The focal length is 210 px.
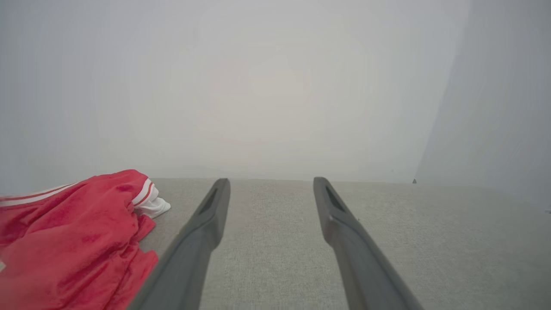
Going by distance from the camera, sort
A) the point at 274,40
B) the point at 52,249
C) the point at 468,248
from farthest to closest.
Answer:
the point at 274,40
the point at 468,248
the point at 52,249

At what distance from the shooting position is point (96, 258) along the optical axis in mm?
207

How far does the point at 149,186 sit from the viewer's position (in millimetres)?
321

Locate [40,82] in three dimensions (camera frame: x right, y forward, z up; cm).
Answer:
(-57.9, 49.0, 16.5)

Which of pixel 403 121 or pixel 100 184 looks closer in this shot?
pixel 100 184

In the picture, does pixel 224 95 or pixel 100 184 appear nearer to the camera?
pixel 100 184

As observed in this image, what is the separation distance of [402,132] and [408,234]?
491 millimetres

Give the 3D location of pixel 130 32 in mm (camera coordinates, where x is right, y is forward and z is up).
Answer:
(-340, 487, 277)

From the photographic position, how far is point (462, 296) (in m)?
0.22

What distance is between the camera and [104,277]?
206 mm

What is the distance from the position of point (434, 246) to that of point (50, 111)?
866mm

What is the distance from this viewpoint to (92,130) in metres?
0.56

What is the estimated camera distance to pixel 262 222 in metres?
0.32

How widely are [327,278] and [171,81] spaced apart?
552 millimetres

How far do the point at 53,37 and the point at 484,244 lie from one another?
3.036ft

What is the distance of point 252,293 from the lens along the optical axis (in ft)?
0.74

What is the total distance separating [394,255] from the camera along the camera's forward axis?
10.46 inches

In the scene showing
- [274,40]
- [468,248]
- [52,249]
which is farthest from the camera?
[274,40]

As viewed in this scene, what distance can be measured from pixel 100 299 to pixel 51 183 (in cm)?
62.4

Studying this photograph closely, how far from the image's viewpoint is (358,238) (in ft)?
0.22

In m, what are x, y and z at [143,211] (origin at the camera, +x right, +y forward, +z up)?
(-0.193, 0.309, -0.093)

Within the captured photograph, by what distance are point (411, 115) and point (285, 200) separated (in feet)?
1.84

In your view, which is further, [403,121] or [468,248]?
[403,121]
